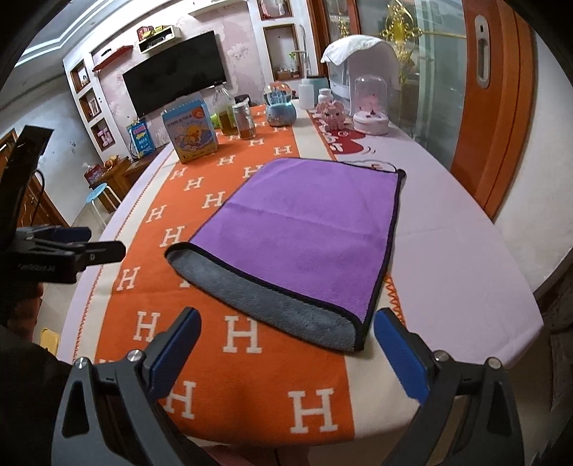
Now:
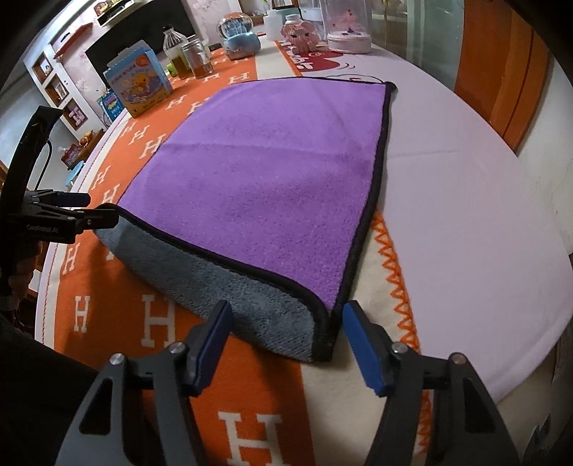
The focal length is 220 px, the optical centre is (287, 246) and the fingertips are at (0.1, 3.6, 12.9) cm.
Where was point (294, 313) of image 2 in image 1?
[343, 325]
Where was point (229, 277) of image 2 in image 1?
[302, 305]
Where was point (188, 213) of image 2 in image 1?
[267, 263]
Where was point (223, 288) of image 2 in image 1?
[298, 312]
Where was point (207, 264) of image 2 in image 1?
[286, 297]
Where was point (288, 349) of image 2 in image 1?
[340, 344]
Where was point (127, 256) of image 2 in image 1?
[212, 286]
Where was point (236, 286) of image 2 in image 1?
[307, 311]
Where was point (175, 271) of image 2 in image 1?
[261, 300]
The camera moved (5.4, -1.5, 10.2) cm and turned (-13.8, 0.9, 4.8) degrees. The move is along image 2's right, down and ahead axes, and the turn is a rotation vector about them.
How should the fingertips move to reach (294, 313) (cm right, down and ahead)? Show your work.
Match in image 1: (343, 325)
Lens distortion: too large to triangulate
Estimated depth ≈ 11.9 cm
Right of the camera = (x - centre x) × depth / focal length = (294 - 287) × 11.9 / 220 = 0.4 cm
Down from the camera = (y - centre y) × depth / focal length = (313 - 246) × 11.9 / 220 = 3.6 cm
Offset = (right, down, depth) - fingertips = (0.4, 3.6, 11.9) - (0.1, 3.6, 12.9) = (0.3, 0.0, -1.0) cm
Between the fingers? yes
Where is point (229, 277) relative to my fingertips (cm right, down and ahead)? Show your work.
Match in image 1: (302, 305)
Lens distortion: small
With the camera's turn undone = (302, 305) rotated by (13.8, -0.9, -4.8) degrees = (301, 249)
Parallax in x = 301 - 229 = 72 px
Pixels from centre = 301 - 287 = 14 px
Depth = (focal length × move right - pixels from centre × move ahead) / parallax = (220 × 5.4 - 14 × 10.2) / 72 = (1188 - 142.8) / 72 = 1045.2 / 72 = 14.5 cm
Right of the camera = (x - centre x) × depth / focal length = (229 - 287) × 14.5 / 220 = -3.8 cm
Down from the camera = (y - centre y) × depth / focal length = (277 - 246) × 14.5 / 220 = 2.0 cm
Offset = (right, down, depth) - fingertips = (-3.8, 2.0, 14.5) - (0.1, 3.6, 12.9) = (-3.9, -1.6, 1.6) cm
Between the fingers? no
